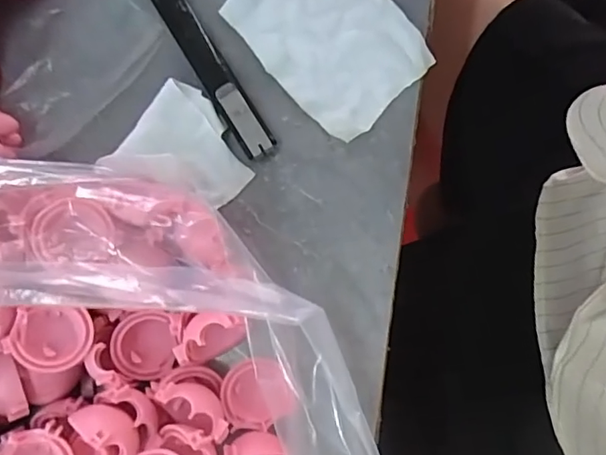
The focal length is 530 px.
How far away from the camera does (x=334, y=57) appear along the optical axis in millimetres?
250

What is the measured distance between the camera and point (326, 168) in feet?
0.804

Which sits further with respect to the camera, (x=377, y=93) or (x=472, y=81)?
(x=472, y=81)

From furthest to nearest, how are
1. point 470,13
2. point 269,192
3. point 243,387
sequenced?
point 470,13 > point 269,192 > point 243,387

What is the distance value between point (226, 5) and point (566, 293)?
0.293 m

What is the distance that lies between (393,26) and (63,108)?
162mm

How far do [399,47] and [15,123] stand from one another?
179mm

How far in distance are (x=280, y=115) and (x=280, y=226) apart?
0.051 metres

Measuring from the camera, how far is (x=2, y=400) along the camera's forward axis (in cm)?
20.3

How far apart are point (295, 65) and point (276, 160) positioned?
0.151ft

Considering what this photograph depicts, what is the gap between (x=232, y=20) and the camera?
0.255 m

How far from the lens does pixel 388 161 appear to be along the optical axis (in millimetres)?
245

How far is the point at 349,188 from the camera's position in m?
0.244

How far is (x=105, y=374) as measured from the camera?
20.7 centimetres

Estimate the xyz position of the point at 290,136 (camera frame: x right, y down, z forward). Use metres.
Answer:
(-0.005, -0.042, 0.246)

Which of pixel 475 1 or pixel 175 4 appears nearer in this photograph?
pixel 175 4

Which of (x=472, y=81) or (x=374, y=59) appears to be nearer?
(x=374, y=59)

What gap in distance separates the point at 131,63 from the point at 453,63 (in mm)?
324

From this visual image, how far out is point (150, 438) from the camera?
0.205 meters

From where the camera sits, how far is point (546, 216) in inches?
15.37

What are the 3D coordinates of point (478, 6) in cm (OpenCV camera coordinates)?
(15.7, -19.7, 47.7)

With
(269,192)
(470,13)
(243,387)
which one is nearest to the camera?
(243,387)

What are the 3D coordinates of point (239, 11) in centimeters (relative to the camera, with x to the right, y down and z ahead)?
(-3.0, -10.2, 25.4)
